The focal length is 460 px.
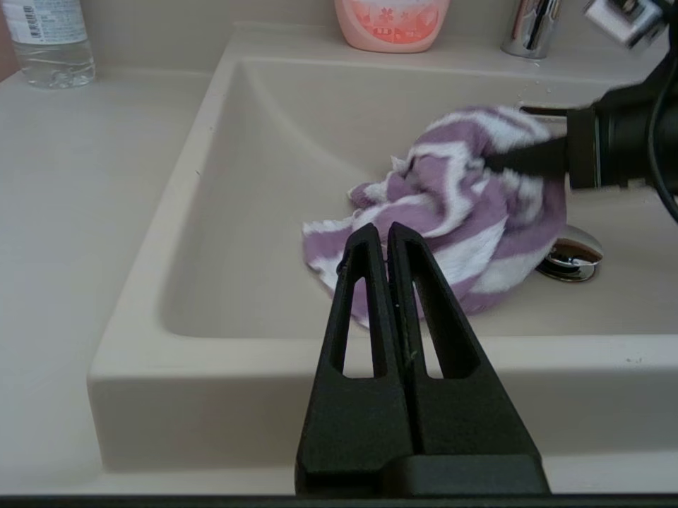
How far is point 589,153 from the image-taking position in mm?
265

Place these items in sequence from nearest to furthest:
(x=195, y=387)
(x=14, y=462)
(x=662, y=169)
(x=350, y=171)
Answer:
(x=195, y=387)
(x=14, y=462)
(x=662, y=169)
(x=350, y=171)

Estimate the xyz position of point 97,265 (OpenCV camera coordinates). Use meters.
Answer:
(-0.137, 0.007, 0.257)

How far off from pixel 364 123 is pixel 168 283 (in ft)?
1.00

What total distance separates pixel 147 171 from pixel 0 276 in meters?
0.12

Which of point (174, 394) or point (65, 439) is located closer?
point (174, 394)

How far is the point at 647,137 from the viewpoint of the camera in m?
0.24

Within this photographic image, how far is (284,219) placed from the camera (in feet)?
1.11

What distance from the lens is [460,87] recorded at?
0.42 metres

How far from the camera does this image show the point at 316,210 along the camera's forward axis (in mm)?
373

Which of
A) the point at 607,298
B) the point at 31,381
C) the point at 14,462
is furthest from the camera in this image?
the point at 607,298

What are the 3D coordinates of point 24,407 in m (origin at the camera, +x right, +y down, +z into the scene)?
(-0.133, 0.065, 0.190)

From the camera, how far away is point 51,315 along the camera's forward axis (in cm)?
22.8

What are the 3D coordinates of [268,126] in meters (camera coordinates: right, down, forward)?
(-0.061, -0.110, 0.397)

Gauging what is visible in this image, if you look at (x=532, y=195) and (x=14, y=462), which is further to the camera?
(x=532, y=195)

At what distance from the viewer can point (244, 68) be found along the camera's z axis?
0.39 meters

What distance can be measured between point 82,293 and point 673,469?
0.28 meters

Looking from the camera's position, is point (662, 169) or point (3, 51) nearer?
point (662, 169)

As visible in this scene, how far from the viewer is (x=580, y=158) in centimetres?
27.0

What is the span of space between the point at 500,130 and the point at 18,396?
1.014 ft

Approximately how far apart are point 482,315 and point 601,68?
30.7cm

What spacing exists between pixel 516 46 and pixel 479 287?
0.963 ft

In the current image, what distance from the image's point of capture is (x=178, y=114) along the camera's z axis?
0.41 metres
